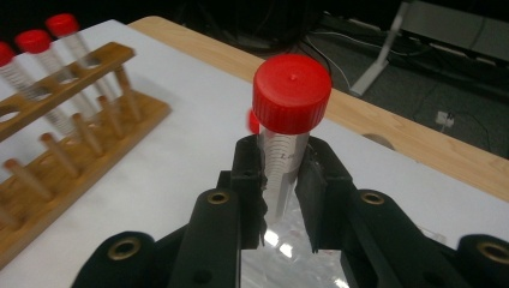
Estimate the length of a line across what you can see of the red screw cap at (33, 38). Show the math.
Physical size ≈ 2.0 cm
Endpoints: (33, 30), (33, 53)
Size in the image = 53 - 30 = 23 px
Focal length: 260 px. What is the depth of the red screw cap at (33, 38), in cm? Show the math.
Depth = focal length · physical size / size in the image = 260 · 2.0 / 23 = 22.6 cm
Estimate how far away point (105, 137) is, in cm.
29.8
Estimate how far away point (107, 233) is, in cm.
24.3
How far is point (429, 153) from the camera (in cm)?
34.7
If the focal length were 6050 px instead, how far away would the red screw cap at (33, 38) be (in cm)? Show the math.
Depth = focal length · physical size / size in the image = 6050 · 2.0 / 23 = 526.1 cm
